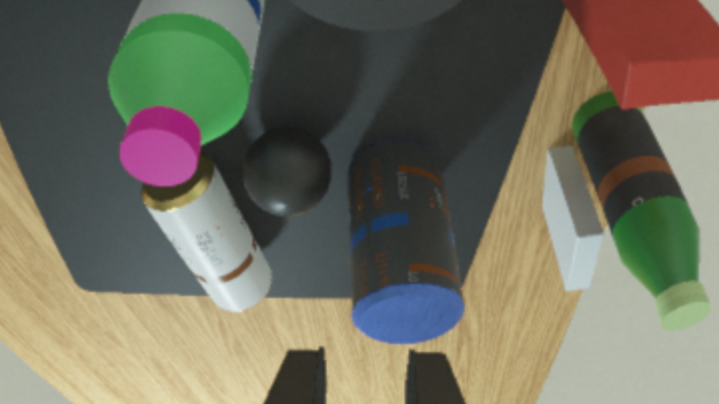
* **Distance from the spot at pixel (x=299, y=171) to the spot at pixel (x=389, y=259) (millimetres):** 75
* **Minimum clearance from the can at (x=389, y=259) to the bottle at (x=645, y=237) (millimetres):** 95
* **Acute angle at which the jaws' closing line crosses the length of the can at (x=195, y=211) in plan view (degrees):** 79
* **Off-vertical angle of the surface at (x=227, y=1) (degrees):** 0
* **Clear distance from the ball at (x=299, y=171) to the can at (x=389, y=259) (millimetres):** 16
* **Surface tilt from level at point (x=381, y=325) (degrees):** 0
